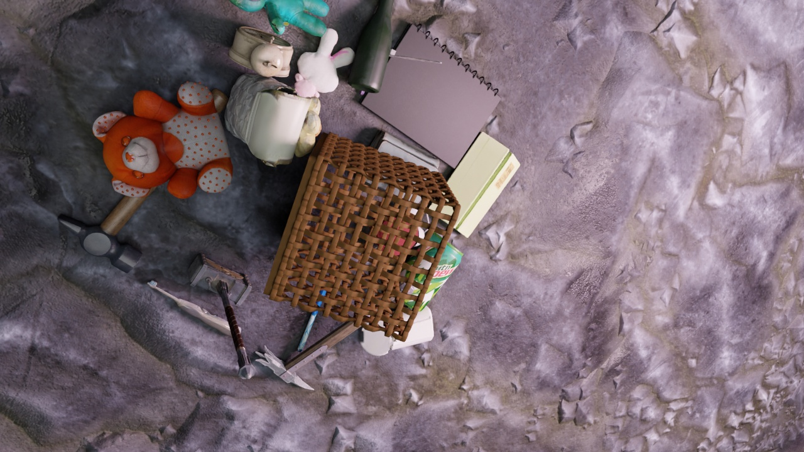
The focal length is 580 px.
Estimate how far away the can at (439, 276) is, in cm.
112.7
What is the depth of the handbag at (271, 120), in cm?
86.9
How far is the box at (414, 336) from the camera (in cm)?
114.6
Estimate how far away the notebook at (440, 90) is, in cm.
104.3
